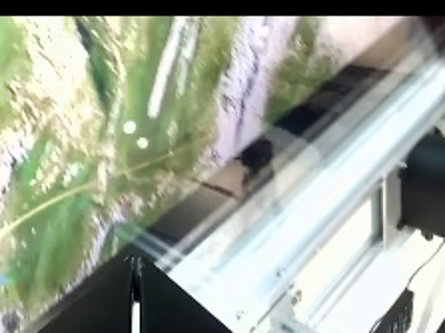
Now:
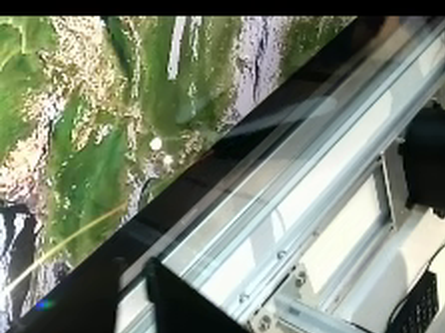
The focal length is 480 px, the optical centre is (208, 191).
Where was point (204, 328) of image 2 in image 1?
on the gripper
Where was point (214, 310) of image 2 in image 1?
on the gripper
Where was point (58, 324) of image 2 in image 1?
on the gripper
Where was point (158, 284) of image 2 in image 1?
on the gripper
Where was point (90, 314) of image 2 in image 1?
on the gripper
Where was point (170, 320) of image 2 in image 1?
on the gripper
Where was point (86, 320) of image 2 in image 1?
on the gripper
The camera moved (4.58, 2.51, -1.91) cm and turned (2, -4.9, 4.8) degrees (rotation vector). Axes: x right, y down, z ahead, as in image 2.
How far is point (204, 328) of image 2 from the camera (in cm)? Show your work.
Match in image 1: it moves with the camera, so can't triangulate
Estimated depth ≈ 11.0 cm
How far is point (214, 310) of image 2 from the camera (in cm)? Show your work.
Match in image 1: it moves with the camera, so can't triangulate
Estimated depth ≈ 12.1 cm
